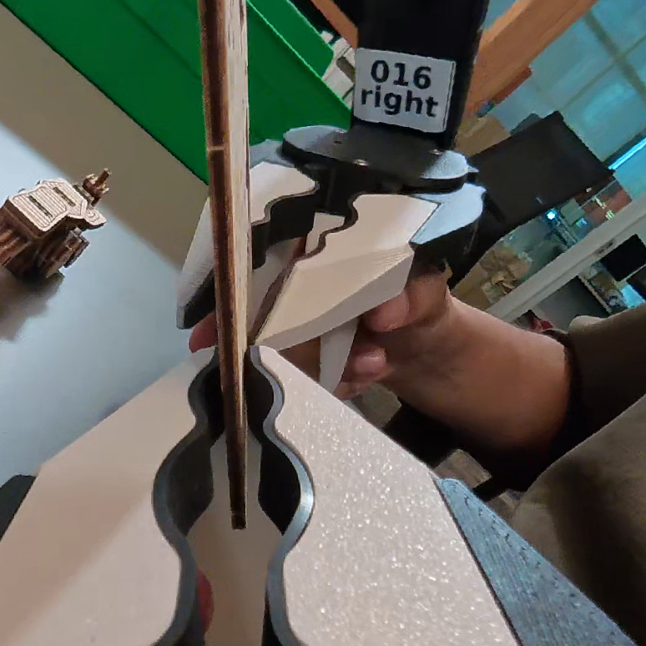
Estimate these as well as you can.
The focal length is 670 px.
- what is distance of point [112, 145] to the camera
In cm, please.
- Around 40.0 centimetres
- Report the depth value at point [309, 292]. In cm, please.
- Around 18.0 centimetres
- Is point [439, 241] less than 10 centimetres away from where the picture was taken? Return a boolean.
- False
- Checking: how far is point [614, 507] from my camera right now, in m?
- Around 0.317 metres
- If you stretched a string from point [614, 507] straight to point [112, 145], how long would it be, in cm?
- Around 32.9 centimetres
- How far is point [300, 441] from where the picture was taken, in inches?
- Around 4.0 inches
